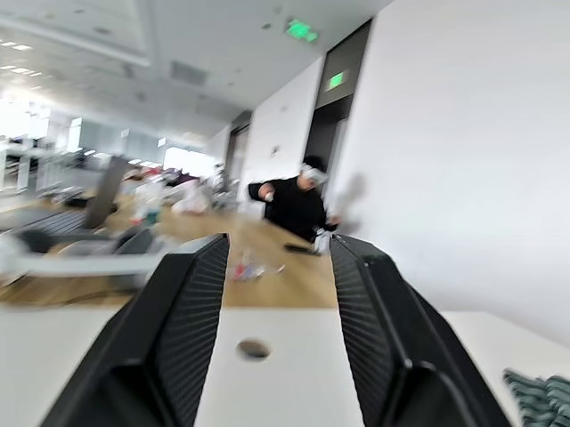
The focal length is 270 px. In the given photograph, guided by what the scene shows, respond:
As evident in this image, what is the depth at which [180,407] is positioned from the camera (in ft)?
0.20

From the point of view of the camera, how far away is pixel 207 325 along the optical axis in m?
0.08

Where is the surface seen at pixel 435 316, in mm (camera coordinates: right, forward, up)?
(33, 59, -19)

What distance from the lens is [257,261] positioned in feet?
2.59

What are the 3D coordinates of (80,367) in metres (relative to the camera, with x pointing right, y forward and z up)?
(-0.039, 0.051, -0.026)

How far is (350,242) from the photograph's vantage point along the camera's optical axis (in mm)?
83

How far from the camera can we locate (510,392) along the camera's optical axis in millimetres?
400

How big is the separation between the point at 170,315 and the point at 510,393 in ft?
1.79

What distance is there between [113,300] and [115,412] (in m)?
0.45

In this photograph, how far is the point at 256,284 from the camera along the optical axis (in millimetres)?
628

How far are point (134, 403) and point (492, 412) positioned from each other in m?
0.06

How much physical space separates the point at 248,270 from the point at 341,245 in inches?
24.90

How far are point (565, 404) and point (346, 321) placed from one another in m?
0.56

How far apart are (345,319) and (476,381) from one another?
35 mm

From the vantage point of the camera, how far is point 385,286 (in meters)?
0.06

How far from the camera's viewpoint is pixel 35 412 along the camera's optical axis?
21.8 cm

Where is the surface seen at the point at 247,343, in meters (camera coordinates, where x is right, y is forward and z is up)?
(-0.057, 0.382, -0.164)

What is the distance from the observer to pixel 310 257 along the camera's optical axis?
0.98m
